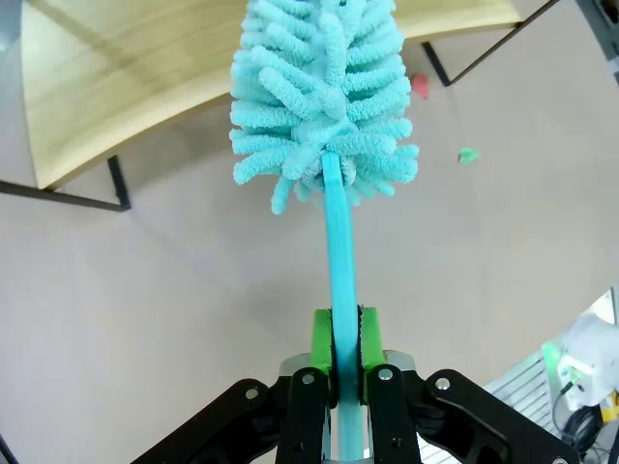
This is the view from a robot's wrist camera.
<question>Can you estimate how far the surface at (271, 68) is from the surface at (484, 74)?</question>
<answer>40.9 centimetres</answer>
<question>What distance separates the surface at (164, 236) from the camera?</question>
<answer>35.1 centimetres</answer>
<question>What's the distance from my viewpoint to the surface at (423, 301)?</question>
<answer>38.1 centimetres</answer>
